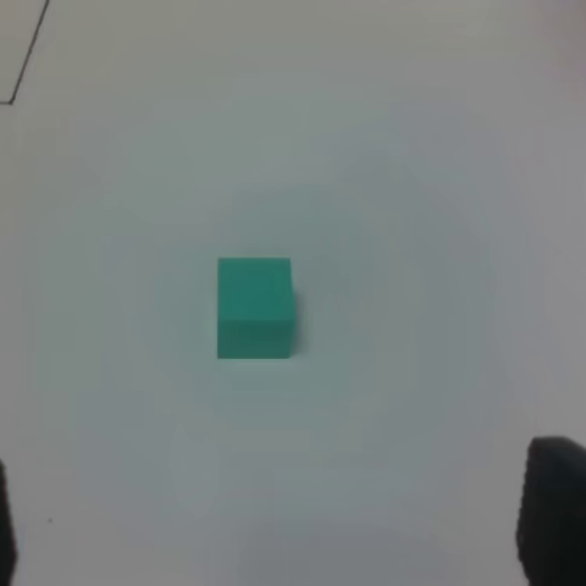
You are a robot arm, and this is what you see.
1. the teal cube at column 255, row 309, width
4.1 cm
